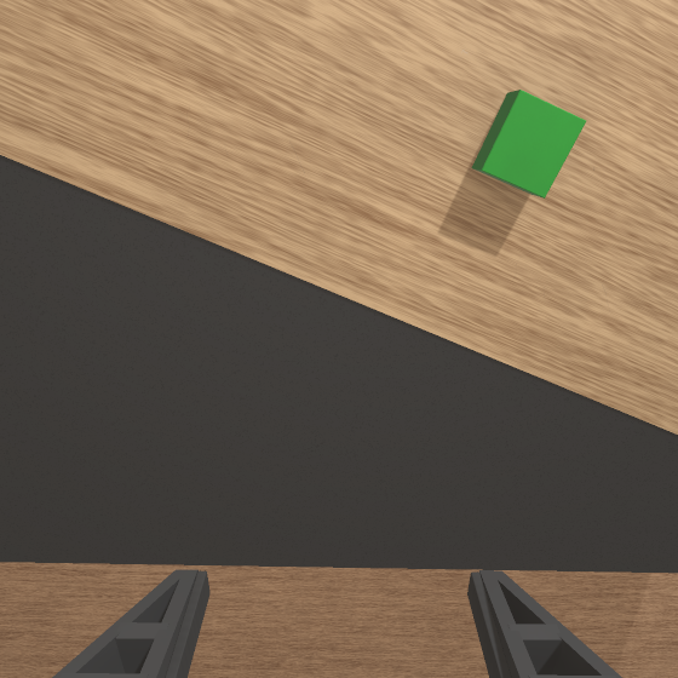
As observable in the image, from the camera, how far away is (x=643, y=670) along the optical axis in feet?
5.17

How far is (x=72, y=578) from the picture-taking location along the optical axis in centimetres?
141.3

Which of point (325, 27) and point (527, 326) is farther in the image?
point (527, 326)

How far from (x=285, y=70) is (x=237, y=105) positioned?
1.19 inches

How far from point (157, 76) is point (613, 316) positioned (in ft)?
0.96

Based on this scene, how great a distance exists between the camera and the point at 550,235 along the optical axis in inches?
11.13

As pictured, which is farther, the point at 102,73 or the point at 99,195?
the point at 99,195

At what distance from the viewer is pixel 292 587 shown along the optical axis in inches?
56.29

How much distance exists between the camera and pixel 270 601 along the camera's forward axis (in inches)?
57.11

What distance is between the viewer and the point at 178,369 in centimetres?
31.7

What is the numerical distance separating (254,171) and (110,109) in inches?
3.15

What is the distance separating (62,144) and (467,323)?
0.25 metres

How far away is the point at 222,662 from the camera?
1555 millimetres

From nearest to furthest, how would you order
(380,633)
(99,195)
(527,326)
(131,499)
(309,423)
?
(99,195) < (527,326) < (309,423) < (131,499) < (380,633)

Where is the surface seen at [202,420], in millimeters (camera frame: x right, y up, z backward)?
(-93, -56, -332)

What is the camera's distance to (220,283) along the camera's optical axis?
29.5cm

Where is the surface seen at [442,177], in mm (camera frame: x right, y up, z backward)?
(57, 90, -270)

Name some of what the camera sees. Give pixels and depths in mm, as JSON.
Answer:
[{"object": "block", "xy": [528, 143], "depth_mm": 244}]
